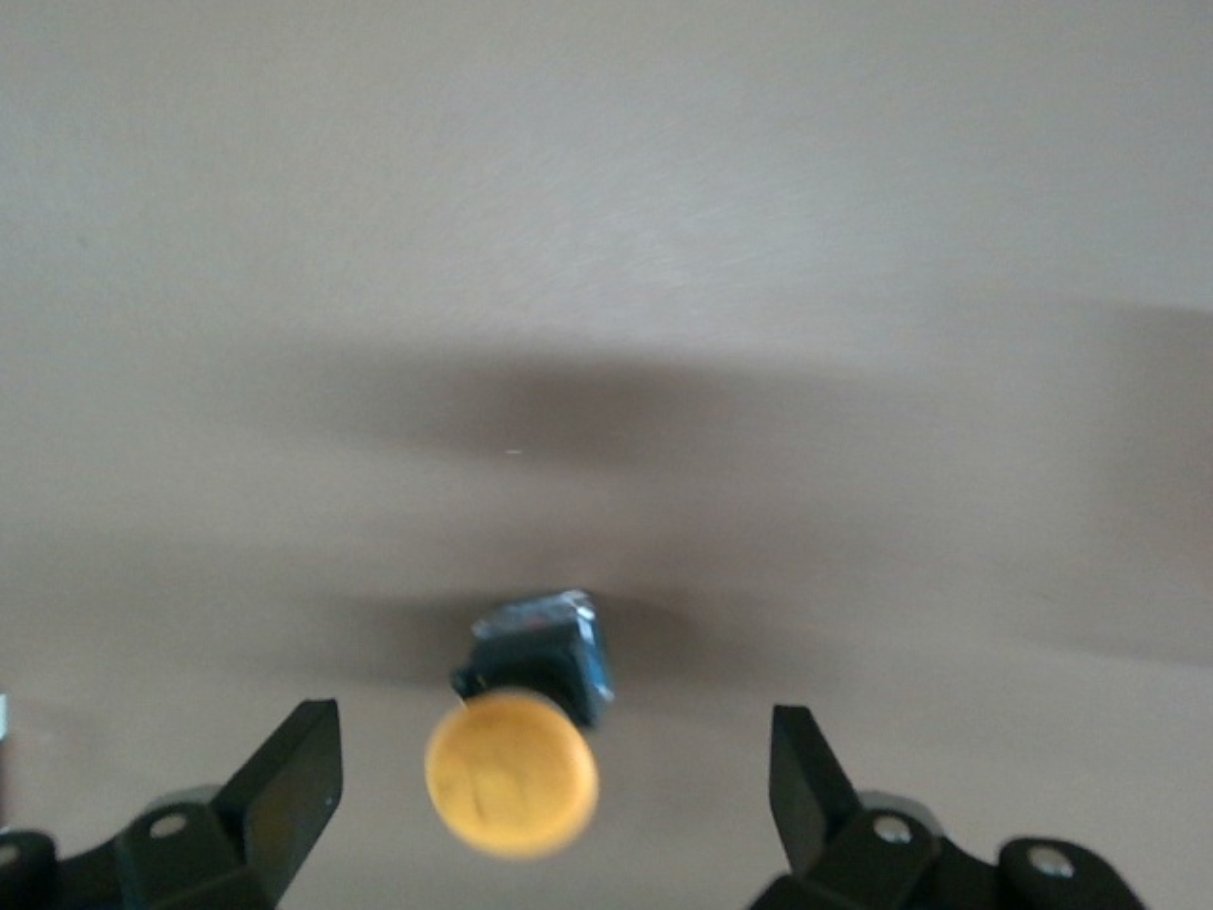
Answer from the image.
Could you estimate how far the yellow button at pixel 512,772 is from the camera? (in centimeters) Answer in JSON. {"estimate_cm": 16.3}
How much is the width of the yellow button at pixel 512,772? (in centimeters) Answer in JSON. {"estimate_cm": 4.0}
